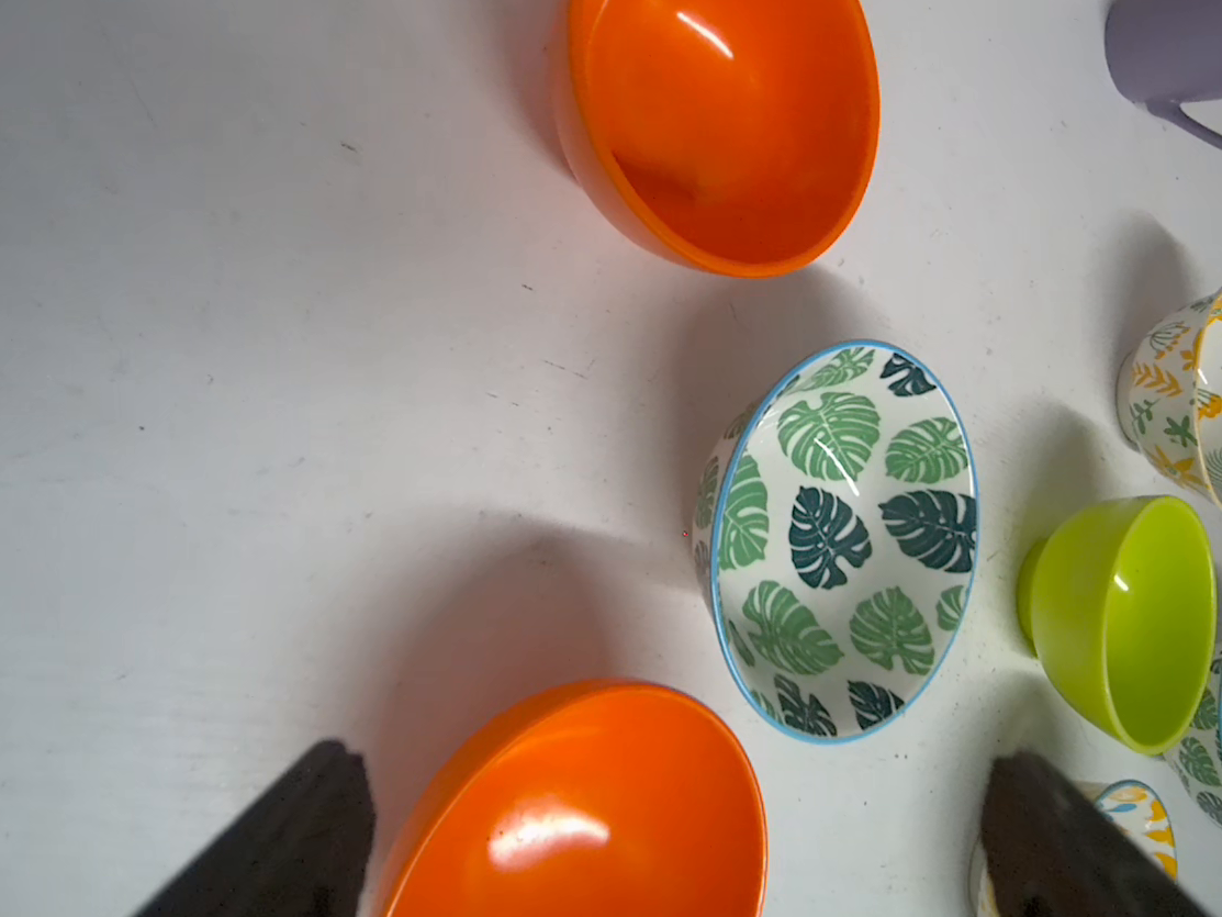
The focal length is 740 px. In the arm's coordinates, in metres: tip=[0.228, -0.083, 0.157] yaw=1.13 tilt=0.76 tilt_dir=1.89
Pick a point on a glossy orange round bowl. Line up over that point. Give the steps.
Glossy orange round bowl: at (576, 881)
Where the gripper would land: (400, 561)
Error right in the picture: about 0.048 m
Error up in the picture: about -0.094 m
Picture right, in the arm's axes = (cos(yaw), sin(yaw)) = (cos(1.13), sin(1.13)) = (0.427, 0.904)
Picture up, in the arm's axes = (-sin(yaw), cos(yaw)) = (-0.904, 0.427)
Move = error right * picture right + error up * picture up = 0.048 * (0.427, 0.904) + (-0.094) * (-0.904, 0.427) = (0.105, 0.003) m
Target = tip + move = (0.228, -0.083) + (0.105, 0.003) = (0.333, -0.080) m
Length of the move = sqrt(0.105^2 + 0.003^2) = 0.105 m
Lined up already (within 0.02 m)? 0.105 >= 0.02, so no
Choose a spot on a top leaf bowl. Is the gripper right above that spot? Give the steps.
Top leaf bowl: at (832, 528)
Where the gripper would land: (400, 561)
Error right in the picture: about 0.157 m
Error up in the picture: about -0.005 m (measured parallel to the ground, though from here the point appears above the landing spot)
Picture right, in the arm's axes = (cos(yaw), sin(yaw)) = (cos(1.13), sin(1.13)) = (0.427, 0.904)
Picture up, in the arm's axes = (-sin(yaw), cos(yaw)) = (-0.904, 0.427)
Move = error right * picture right + error up * picture up = 0.157 * (0.427, 0.904) + (-0.005) * (-0.904, 0.427) = (0.072, 0.140) m
Target = tip + move = (0.228, -0.083) + (0.072, 0.140) = (0.300, 0.057) m
Length of the move = sqrt(0.072^2 + 0.140^2) = 0.157 m
Lined up (within 0.02 m)? 0.157 >= 0.02, so no
